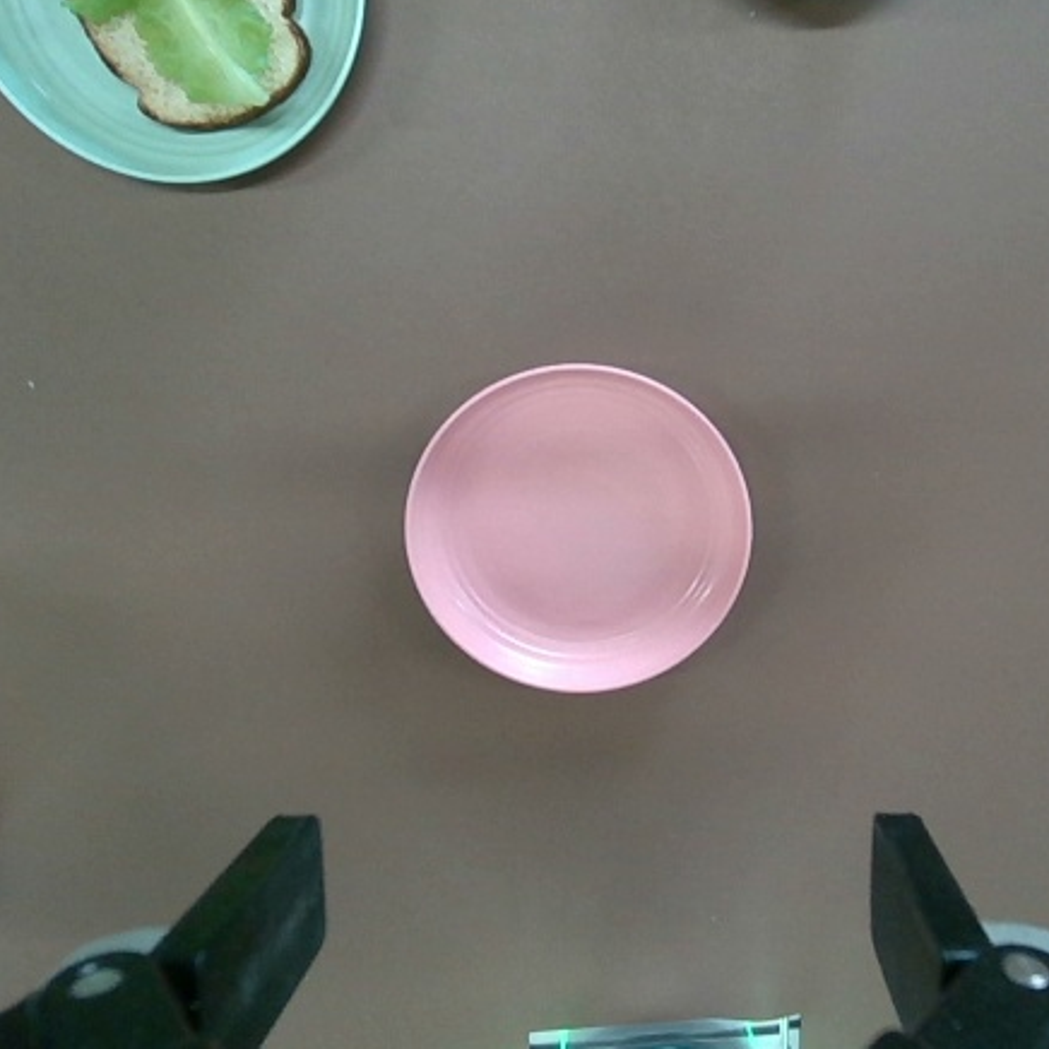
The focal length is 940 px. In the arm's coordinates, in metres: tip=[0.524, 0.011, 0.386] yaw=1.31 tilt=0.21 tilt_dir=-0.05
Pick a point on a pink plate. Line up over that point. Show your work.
Pink plate: at (581, 525)
Spot straight below the gripper: (610, 397)
Error right in the picture: about -0.020 m
Error up in the picture: about -0.077 m
Picture right, in the arm's axes = (cos(yaw), sin(yaw)) = (cos(1.31), sin(1.31)) = (0.258, 0.966)
Picture up, in the arm's axes = (-sin(yaw), cos(yaw)) = (-0.966, 0.258)
Move = error right * picture right + error up * picture up = -0.020 * (0.258, 0.966) + (-0.077) * (-0.966, 0.258) = (0.069, -0.039) m
New position = tip + move = (0.524, 0.011) + (0.069, -0.039) = (0.593, -0.028) m
Length of the move = sqrt(0.069^2 + (-0.039)^2) = 0.079 m
Lined up before the move (within 0.02 m)? 0.079 >= 0.02, so no
